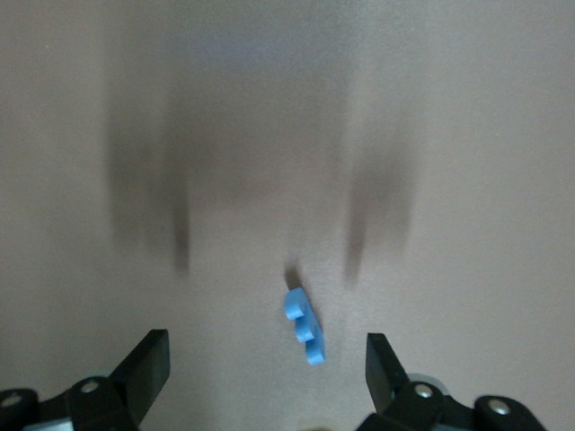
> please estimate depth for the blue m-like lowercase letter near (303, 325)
17.5 cm
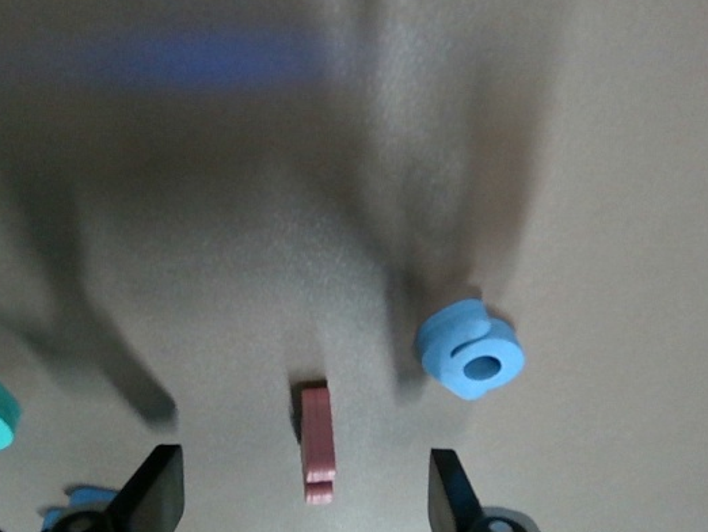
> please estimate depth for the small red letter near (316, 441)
14.5 cm
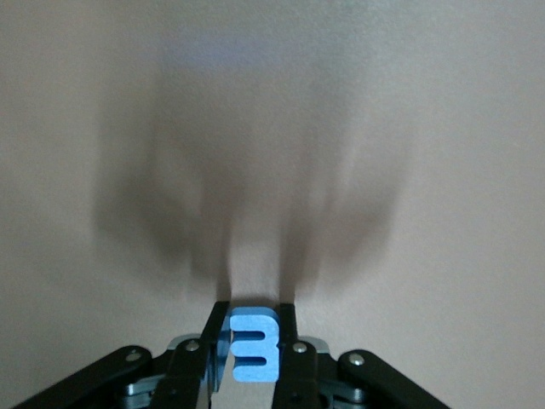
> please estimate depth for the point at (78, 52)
13.8 cm
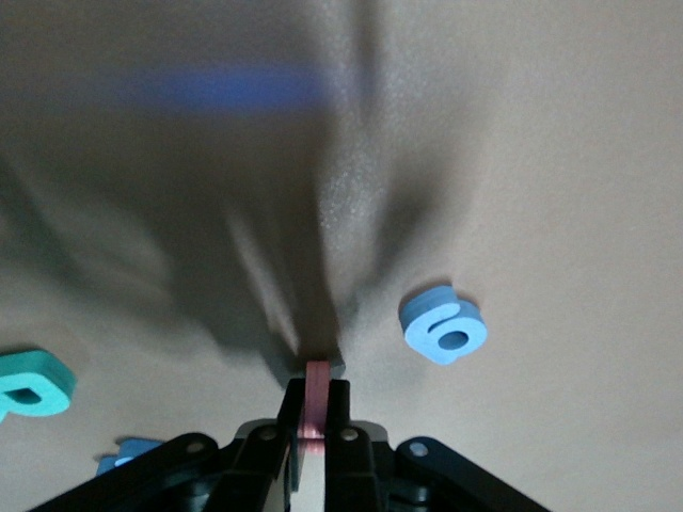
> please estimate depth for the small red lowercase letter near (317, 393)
14.3 cm
